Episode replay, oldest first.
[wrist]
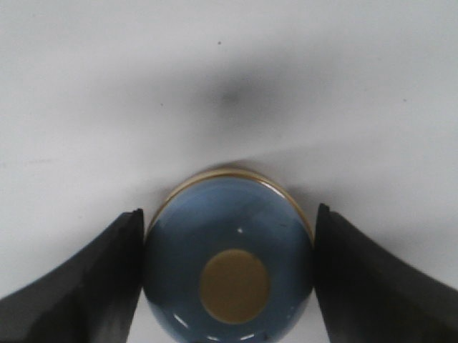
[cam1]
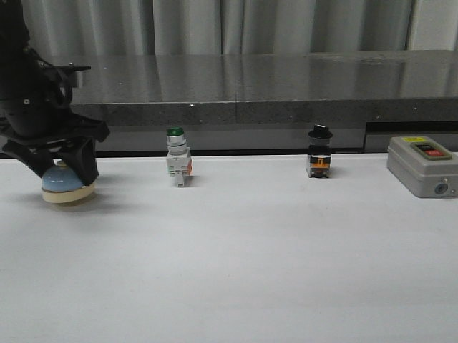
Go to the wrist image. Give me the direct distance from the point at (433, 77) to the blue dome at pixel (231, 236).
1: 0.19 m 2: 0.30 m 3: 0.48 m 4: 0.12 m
4: 0.12 m
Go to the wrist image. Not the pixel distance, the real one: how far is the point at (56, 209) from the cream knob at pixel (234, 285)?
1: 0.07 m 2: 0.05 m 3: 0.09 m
3: 0.09 m
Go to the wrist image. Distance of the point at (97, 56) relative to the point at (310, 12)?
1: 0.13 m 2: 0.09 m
2: 0.09 m
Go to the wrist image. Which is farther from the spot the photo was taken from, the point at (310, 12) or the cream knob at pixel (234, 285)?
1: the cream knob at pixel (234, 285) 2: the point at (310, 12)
2: the point at (310, 12)
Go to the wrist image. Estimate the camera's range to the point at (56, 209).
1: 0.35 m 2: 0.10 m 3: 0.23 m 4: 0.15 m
4: 0.15 m
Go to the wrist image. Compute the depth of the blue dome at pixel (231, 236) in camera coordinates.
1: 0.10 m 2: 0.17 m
1: 0.10 m
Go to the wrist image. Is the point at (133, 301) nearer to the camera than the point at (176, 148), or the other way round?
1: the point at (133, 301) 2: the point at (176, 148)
1: the point at (133, 301)
